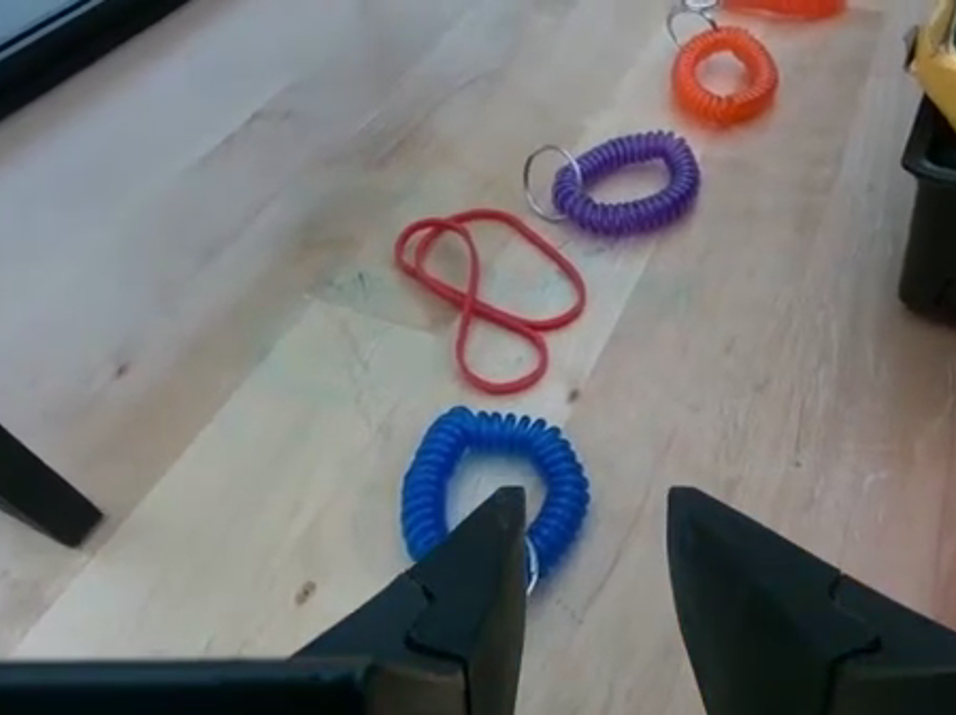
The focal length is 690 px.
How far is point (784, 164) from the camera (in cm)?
24.6
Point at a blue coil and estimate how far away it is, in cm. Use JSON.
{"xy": [484, 433], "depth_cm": 17.5}
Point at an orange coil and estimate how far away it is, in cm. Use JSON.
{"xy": [720, 109], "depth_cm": 26.1}
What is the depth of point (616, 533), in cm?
16.5
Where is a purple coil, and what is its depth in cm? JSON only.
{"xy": [616, 220], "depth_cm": 22.7}
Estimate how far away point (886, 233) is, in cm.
22.0
